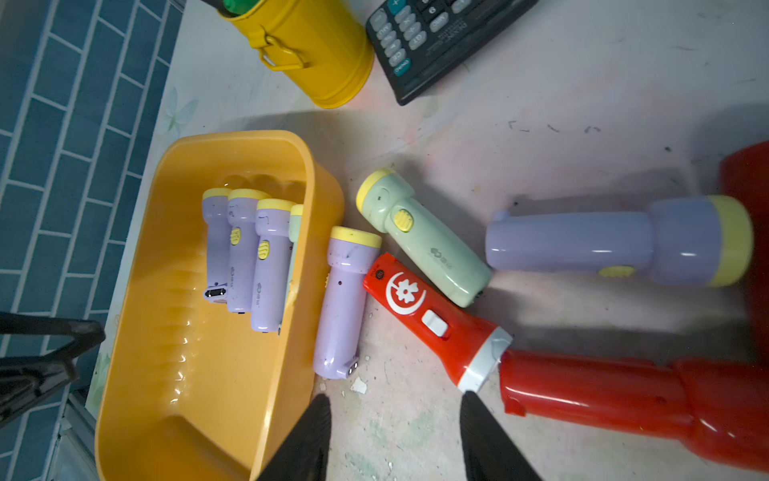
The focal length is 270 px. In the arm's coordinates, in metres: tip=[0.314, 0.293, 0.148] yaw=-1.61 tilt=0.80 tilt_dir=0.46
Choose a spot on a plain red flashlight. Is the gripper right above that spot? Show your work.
Plain red flashlight: at (624, 391)
Going straight down, the gripper lands at: (453, 362)
Error right in the picture ≈ 0.090 m
Error up in the picture ≈ -0.009 m
Picture right, in the arm's axes = (cos(yaw), sin(yaw)) = (cos(-1.61), sin(-1.61)) = (-0.039, -0.999)
Picture up, in the arm's axes = (-sin(yaw), cos(yaw)) = (0.999, -0.039)
Move = error right × picture right + error up × picture up = 0.090 × (-0.039, -0.999) + (-0.009) × (0.999, -0.039) = (-0.013, -0.090) m
Goal = tip + move = (0.314, 0.293) + (-0.013, -0.090) = (0.301, 0.203) m
Distance to move = √((-0.013)² + (-0.090)²) = 0.091 m
Lined up (within 0.02 m)? 0.091 ≥ 0.02, so no
